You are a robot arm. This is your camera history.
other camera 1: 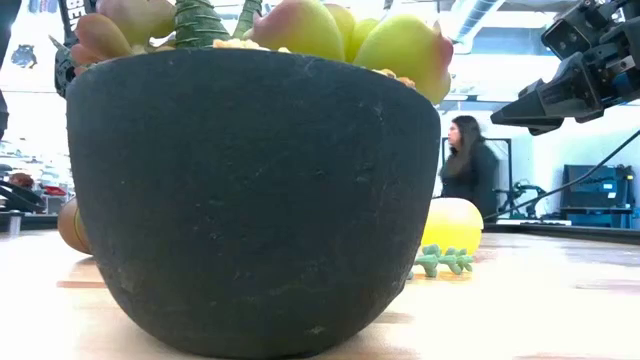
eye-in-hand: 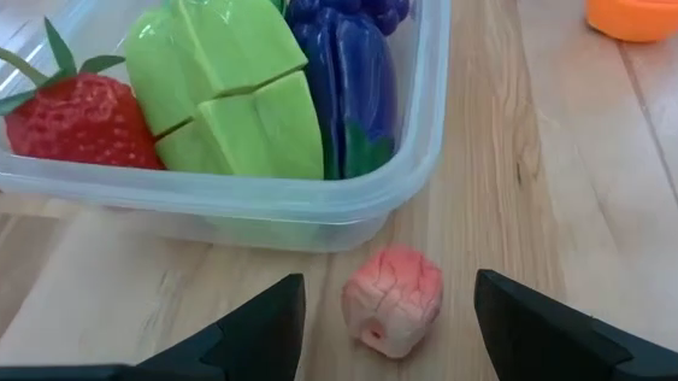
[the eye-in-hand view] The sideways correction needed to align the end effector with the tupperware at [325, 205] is 0.016 metres to the left.
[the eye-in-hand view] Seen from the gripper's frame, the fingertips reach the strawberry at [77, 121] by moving 0.077 metres to the left, 0.046 metres up and 0.001 metres forward.
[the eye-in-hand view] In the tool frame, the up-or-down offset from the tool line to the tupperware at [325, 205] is 0.031 metres up.
